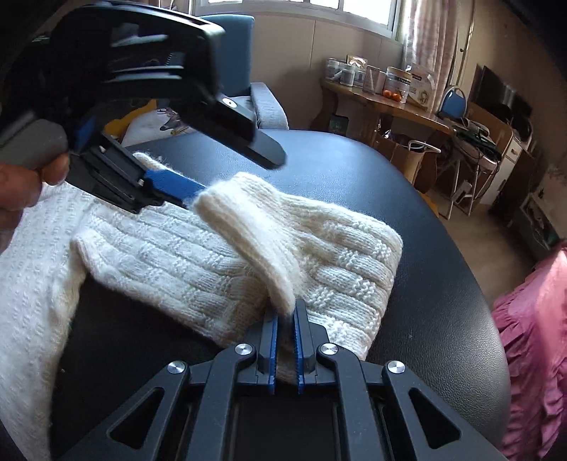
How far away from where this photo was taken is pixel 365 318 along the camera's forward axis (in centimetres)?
12.8

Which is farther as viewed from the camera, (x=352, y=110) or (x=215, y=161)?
(x=352, y=110)

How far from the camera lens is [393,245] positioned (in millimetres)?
153

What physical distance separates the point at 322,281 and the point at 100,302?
181 mm

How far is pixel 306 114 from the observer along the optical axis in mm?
1064

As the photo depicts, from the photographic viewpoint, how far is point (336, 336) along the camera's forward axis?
12.0 cm

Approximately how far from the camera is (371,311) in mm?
131

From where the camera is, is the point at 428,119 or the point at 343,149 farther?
the point at 428,119

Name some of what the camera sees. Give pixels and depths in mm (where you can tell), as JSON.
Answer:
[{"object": "blue armchair", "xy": [233, 53]}, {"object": "black padded table", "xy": [406, 198], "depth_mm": 242}, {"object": "cream knitted sweater", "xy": [198, 256], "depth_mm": 162}]

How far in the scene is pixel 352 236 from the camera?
0.158 metres

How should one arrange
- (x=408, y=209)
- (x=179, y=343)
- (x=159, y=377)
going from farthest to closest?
1. (x=408, y=209)
2. (x=179, y=343)
3. (x=159, y=377)

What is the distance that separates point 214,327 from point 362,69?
1.139 metres

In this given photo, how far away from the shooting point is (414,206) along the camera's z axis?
0.234m

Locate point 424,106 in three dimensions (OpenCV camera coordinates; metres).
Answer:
(0.770, -0.762, 0.805)

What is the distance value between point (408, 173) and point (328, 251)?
36.87 inches

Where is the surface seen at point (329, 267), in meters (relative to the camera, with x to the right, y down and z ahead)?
(0.033, 0.013, 0.150)

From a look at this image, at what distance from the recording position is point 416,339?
5.31 inches

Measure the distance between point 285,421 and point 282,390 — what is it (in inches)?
0.82
